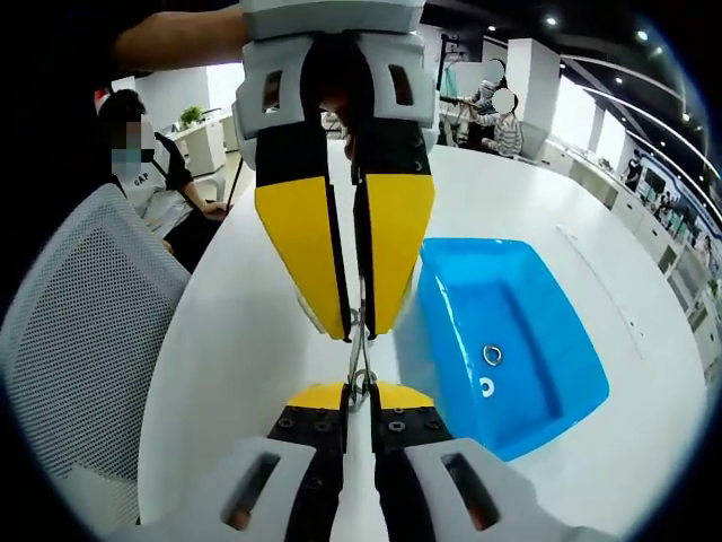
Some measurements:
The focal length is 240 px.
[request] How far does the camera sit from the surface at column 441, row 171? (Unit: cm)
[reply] 46.0 cm.
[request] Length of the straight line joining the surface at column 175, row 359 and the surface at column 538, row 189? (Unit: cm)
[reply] 76.6 cm.
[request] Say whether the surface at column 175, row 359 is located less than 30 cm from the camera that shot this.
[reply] Yes.
